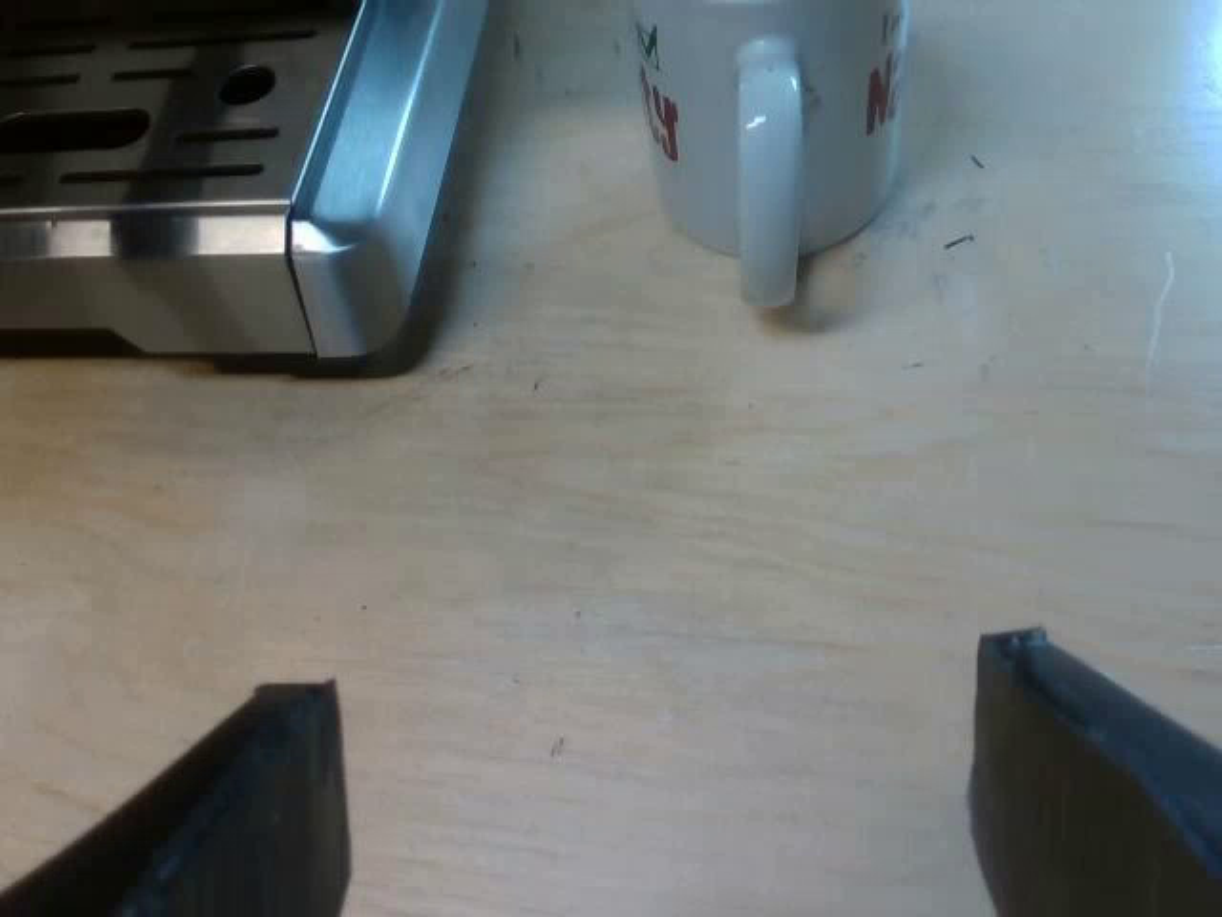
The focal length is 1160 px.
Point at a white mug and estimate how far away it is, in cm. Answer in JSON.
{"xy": [774, 125], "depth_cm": 30.2}
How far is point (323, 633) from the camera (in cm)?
32.2
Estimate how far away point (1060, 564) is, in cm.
30.5
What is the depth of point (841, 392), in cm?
34.5
